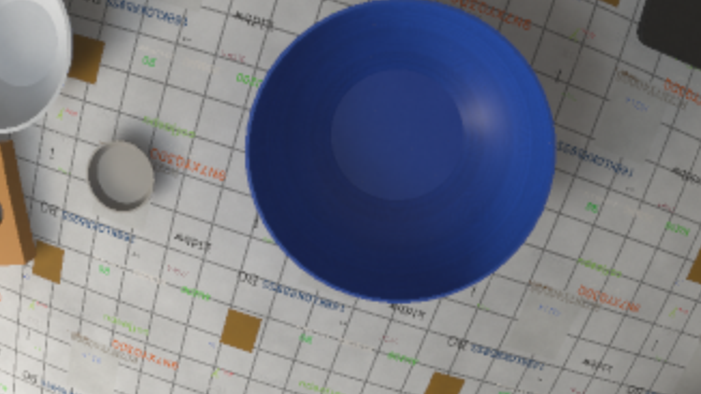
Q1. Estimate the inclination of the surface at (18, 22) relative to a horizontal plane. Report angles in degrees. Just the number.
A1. 0

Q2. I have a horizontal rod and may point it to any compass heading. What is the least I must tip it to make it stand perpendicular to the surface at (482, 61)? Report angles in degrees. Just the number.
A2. 35

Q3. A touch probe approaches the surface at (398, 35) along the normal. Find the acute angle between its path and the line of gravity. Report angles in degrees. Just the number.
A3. 48

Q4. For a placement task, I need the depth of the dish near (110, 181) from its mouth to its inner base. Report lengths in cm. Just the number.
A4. 0.8

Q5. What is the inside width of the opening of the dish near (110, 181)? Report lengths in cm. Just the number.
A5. 4.9

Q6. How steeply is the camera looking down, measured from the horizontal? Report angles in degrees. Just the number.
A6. 74

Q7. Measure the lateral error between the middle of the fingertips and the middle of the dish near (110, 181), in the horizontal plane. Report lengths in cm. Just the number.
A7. 17.3

